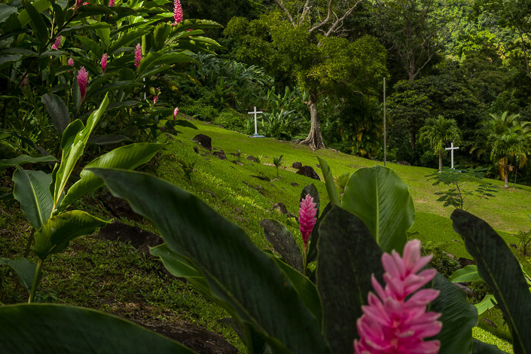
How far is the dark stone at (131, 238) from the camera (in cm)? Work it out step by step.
Edges: (101, 227), (157, 245)
Real span: about 34.3 cm
Span in the image = sqrt((157 - 101)^2 + (245 - 227)^2) = 59 px
Focal length: about 510 px
Distance = focal length * real span / span in the image = 510 * 34.3 / 59 = 296.5 cm
